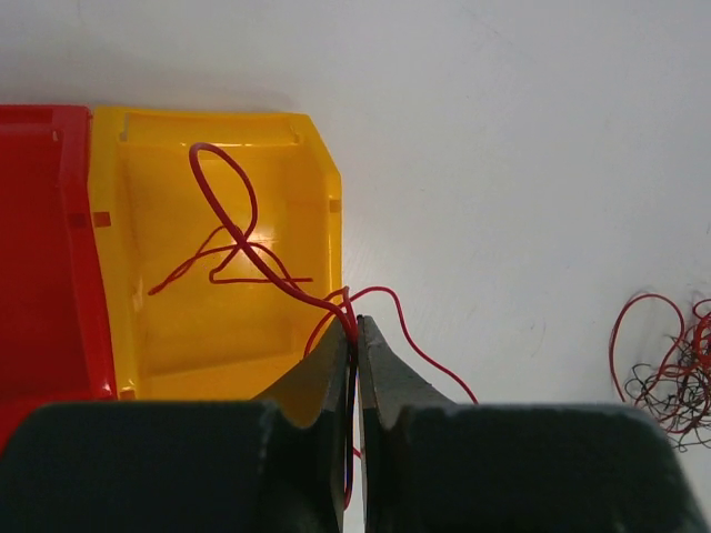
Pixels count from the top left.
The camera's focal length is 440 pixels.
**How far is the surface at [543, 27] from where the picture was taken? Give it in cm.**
36.0 cm.

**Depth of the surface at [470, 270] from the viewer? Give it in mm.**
379 mm.

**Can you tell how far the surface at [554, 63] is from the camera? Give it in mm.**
372 mm.

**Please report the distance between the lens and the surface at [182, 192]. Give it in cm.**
27.7 cm.

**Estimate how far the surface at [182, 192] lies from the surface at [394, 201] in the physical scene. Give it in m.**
0.153 m.

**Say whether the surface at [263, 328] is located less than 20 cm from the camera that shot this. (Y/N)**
N.

